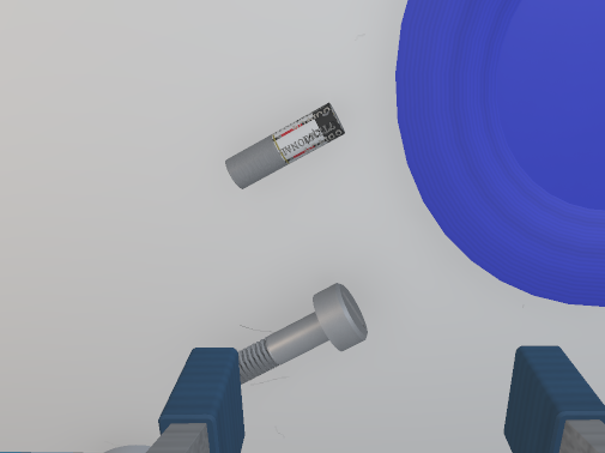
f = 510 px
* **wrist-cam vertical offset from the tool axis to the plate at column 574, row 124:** Up: 3cm
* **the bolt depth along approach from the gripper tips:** 17cm
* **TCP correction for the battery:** Left: 4cm / up: 3cm
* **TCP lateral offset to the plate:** Right: 12cm
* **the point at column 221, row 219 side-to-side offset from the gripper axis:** Left: 8cm
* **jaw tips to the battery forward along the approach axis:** 18cm
